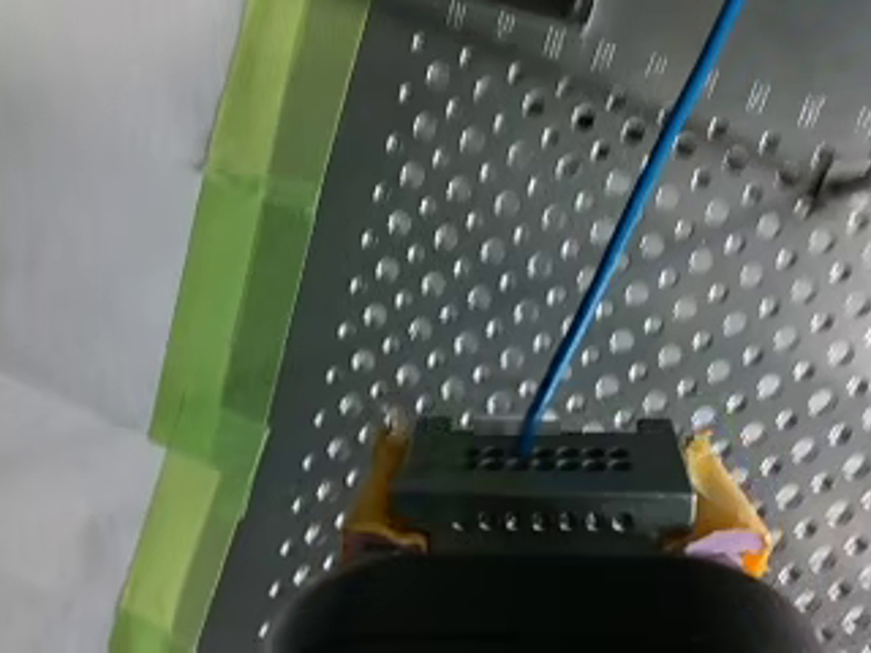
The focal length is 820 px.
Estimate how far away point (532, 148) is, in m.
0.321
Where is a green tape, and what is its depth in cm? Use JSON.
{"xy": [292, 61], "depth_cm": 32.9}
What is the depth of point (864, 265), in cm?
30.9
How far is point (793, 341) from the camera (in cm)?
31.9
